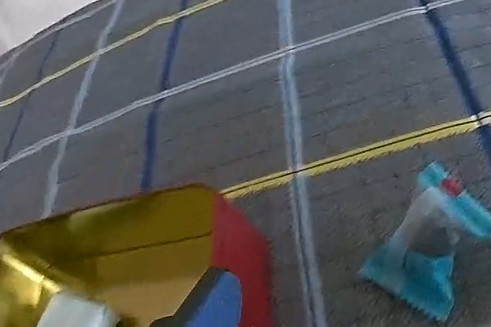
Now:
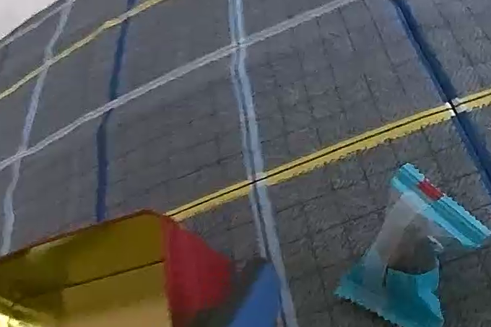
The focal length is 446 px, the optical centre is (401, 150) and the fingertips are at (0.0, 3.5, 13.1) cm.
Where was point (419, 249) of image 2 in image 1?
[438, 237]
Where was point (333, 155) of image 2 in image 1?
[367, 154]
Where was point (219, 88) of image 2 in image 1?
[266, 87]
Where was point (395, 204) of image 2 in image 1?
[419, 196]
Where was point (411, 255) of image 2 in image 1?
[429, 242]
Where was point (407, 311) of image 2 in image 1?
[422, 293]
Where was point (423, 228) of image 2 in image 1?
[442, 219]
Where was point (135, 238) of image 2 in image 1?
[183, 211]
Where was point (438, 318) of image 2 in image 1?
[449, 301]
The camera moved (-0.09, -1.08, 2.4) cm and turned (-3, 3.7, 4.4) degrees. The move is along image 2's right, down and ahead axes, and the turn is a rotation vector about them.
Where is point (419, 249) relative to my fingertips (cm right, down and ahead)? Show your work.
In image 1: (438, 237)
Lens distortion: small
Corrected for the turn = (438, 237) rotated by (3, -3.7, -4.4) degrees = (415, 211)
Parallax in y = 211 - 249 = -38 px
Pixels from centre = 211 - 150 = 61 px
Depth = (focal length * move down - pixels from centre * move ahead) / parallax = (446 * (-1.08) - 61 * 2.4) / (-38) = (-481.68 - 146.4) / (-38) = -628.08 / (-38) = 16.5 cm
Right of the camera = (x - centre x) * depth / focal length = (419 - 401) * 16.5 / 446 = 0.7 cm
Down from the camera = (y - centre y) * depth / focal length = (249 - 150) * 16.5 / 446 = 3.7 cm
From the fingertips = (right, down, depth) - fingertips = (0.7, 3.7, 16.5) - (0.0, 3.5, 13.1) = (0.7, 0.2, 3.4) cm
Between the fingers? no
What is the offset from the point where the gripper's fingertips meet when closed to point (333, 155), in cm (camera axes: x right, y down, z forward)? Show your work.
In image 1: (367, 154)
Lens distortion: small
Corrected for the turn = (367, 154) rotated by (3, -3.7, -4.4) degrees = (337, 134)
Parallax in y = 134 - 155 = -21 px
Pixels from centre = 134 - 150 = -16 px
Depth = (focal length * move down - pixels from centre * move ahead) / parallax = (446 * (-1.08) - (-16) * 2.4) / (-21) = (-481.68 - (-38.4)) / (-21) = -443.28 / (-21) = 21.1 cm
Right of the camera = (x - centre x) * depth / focal length = (333 - 401) * 21.1 / 446 = -3.2 cm
Down from the camera = (y - centre y) * depth / focal length = (155 - 150) * 21.1 / 446 = 0.2 cm
From the fingertips = (right, down, depth) - fingertips = (-3.2, 0.2, 21.1) - (0.0, 3.5, 13.1) = (-3.2, -3.3, 8.0) cm
Between the fingers? no
